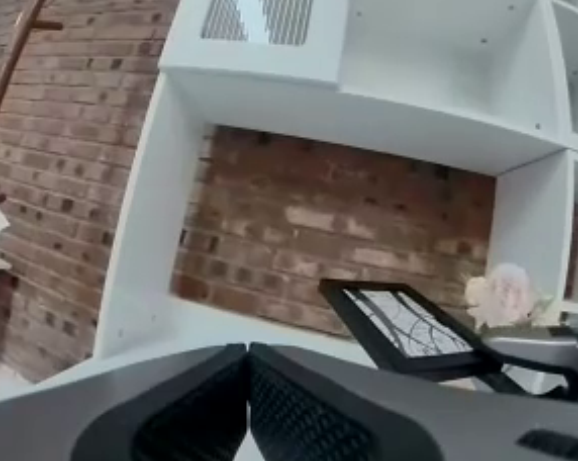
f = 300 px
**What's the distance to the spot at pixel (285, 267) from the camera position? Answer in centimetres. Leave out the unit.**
75.6

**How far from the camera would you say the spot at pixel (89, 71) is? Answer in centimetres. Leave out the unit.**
79.1

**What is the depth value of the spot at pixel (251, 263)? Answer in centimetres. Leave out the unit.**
76.0

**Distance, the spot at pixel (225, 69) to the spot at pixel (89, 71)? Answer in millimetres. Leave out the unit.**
708

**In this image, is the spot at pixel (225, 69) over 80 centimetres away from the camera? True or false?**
false

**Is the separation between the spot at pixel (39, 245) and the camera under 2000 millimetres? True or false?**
true

